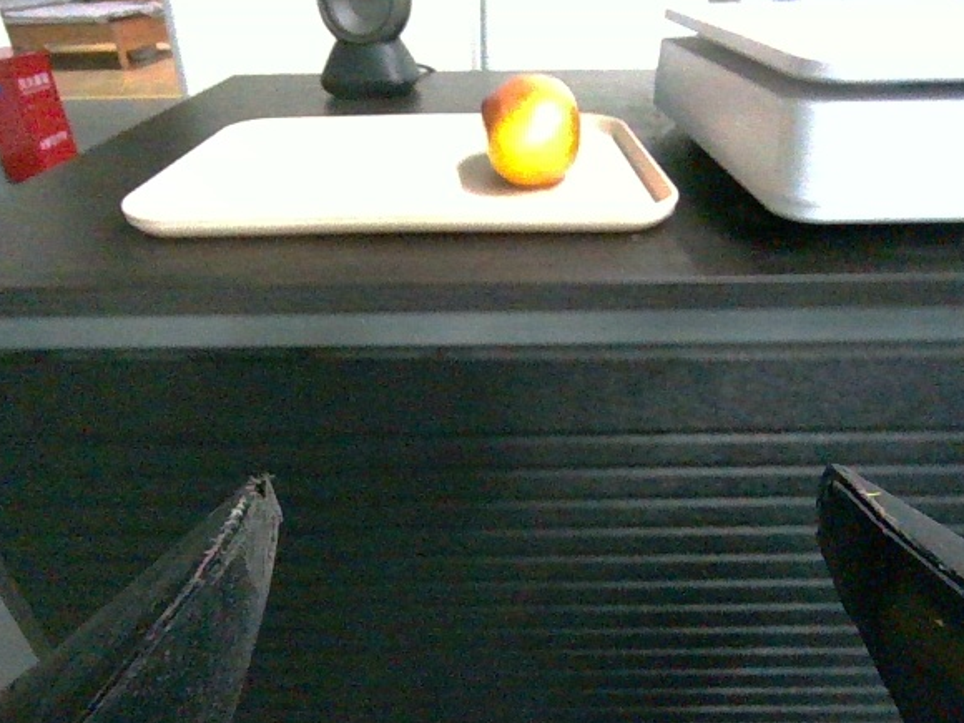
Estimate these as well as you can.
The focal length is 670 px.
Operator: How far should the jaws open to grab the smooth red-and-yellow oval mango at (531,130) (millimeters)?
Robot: Around 56 millimeters across.
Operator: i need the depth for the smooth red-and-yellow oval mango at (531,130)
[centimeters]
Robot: Maybe 39.0 centimeters.
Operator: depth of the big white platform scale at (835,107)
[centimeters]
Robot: About 29.3 centimeters.
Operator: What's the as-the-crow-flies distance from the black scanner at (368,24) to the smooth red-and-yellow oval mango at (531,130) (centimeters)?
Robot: Somewhere around 36.2 centimeters.
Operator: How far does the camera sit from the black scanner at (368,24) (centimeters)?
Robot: The depth is 66.1 centimeters.
